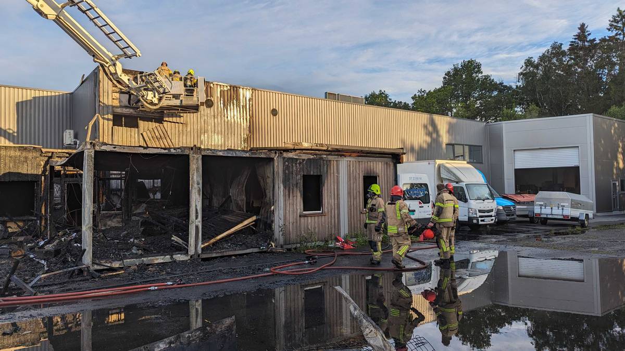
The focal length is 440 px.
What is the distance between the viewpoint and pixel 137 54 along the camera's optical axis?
46.2 ft

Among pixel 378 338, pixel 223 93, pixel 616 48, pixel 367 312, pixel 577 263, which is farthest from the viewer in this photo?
pixel 616 48

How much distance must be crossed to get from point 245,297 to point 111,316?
7.12ft

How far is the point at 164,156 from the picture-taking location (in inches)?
437

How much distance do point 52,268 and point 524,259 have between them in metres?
11.5

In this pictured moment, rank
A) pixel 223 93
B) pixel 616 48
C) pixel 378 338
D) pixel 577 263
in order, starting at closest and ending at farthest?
pixel 378 338, pixel 577 263, pixel 223 93, pixel 616 48

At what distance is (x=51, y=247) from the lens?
39.9 ft

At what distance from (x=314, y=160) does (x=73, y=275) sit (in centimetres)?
728

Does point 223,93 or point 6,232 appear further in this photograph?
point 223,93

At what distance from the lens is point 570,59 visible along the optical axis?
182 feet

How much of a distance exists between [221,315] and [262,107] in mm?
14174

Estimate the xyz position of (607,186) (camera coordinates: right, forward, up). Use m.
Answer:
(19.67, 29.14, -0.77)

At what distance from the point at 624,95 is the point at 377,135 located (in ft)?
129

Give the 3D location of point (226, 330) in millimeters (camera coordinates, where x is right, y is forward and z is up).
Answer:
(-1154, 5879, -2091)

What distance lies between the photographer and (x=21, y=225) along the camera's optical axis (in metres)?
15.2

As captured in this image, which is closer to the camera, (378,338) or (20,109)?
(378,338)

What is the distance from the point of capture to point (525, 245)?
1415cm

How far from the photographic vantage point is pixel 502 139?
3122cm

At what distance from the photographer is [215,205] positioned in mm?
15180

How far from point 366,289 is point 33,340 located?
17.5 ft

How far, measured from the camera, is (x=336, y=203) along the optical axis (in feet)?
46.3

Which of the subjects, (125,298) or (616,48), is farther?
(616,48)

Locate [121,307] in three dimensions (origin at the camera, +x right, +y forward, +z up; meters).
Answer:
(-3.15, 7.17, -2.17)
